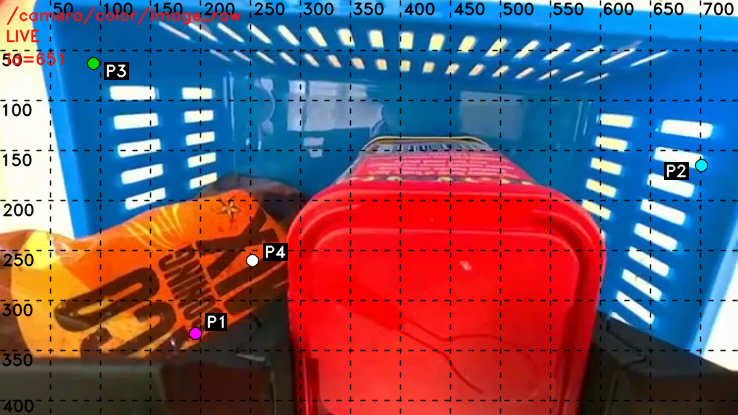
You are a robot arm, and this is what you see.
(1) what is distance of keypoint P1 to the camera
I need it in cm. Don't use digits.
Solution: Nine centimetres.
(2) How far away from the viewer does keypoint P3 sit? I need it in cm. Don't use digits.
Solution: Nine centimetres.
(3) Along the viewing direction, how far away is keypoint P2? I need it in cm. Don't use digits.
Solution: Nine centimetres.
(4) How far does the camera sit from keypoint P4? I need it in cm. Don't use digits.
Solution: Ten centimetres.
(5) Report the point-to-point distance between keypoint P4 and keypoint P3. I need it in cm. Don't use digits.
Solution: Six centimetres.
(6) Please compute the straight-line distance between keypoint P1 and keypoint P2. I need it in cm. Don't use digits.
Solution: Twelve centimetres.
